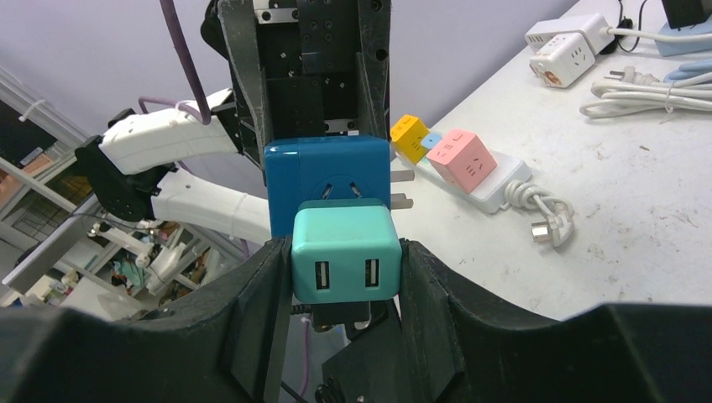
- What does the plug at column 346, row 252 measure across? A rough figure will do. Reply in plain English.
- A gripper closing on the plug at column 346, row 252 needs an opening of about 4cm.
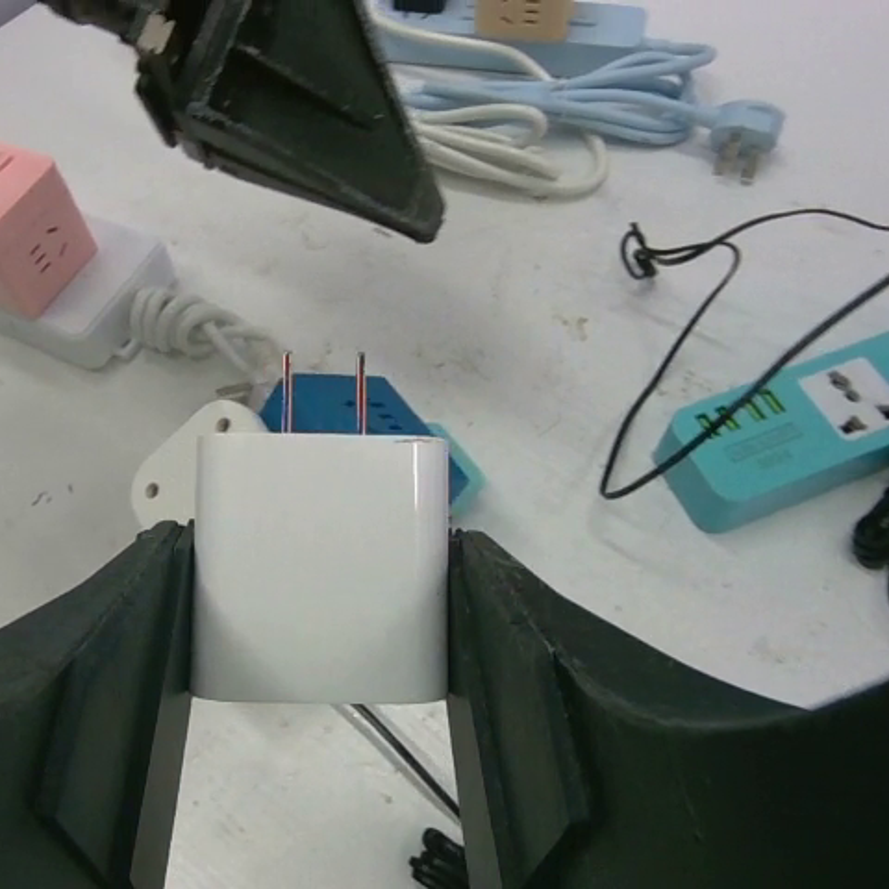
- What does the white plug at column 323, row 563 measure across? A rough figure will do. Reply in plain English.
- A gripper closing on the white plug at column 323, row 563 needs an opening of about 4cm.
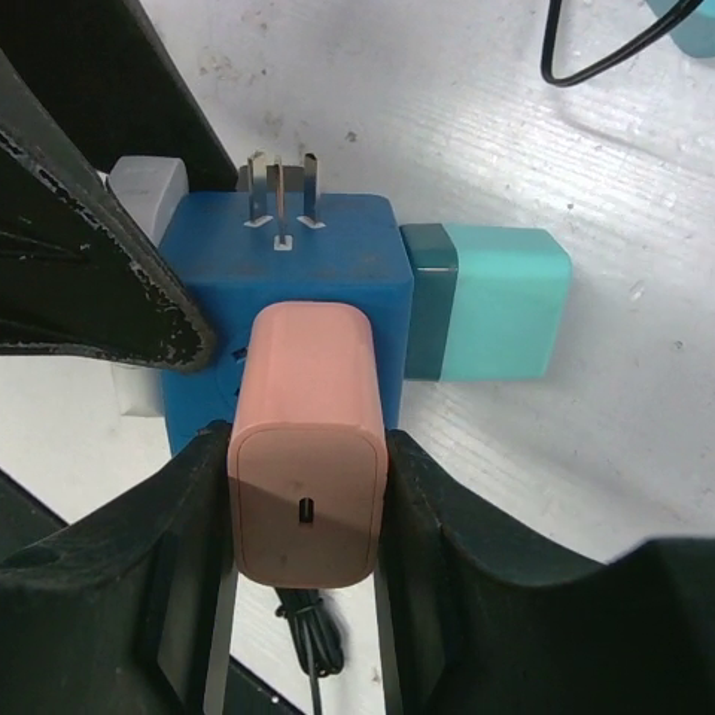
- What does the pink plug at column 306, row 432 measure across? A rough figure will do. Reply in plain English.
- A gripper closing on the pink plug at column 306, row 432 needs an opening of about 3cm.
